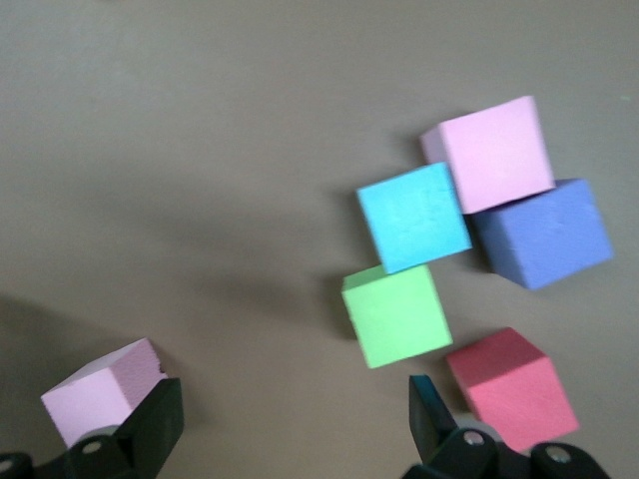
Give the along-axis distance from the fingertip plane to the lilac-pink block at pixel 96,398. Round it.
12cm

Compare the pink block at pixel 509,383 and the green block at pixel 395,311: which is nearer the fingertips?
the green block

Estimate the left/right move needed to align the gripper with the blue block at pixel 411,209. Round it.
7cm right

Is the lilac-pink block at pixel 96,398 left or right of the gripper, and by how much? Round it.
16cm left

How far ahead of your fingertips is the blue block at pixel 411,209, counting only the way the gripper faces? Round it.
11cm

